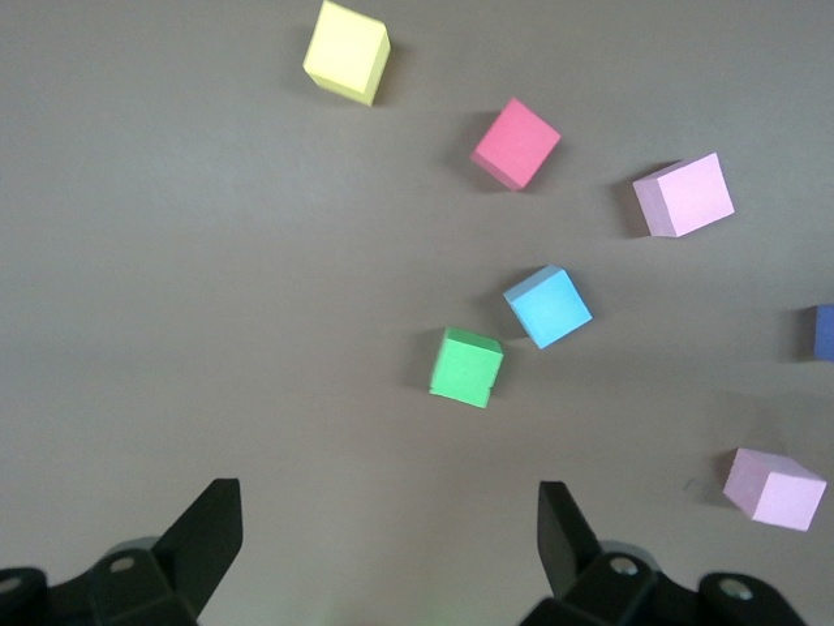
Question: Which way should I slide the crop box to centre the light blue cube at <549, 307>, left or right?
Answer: right

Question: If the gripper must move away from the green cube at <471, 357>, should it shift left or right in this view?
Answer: left

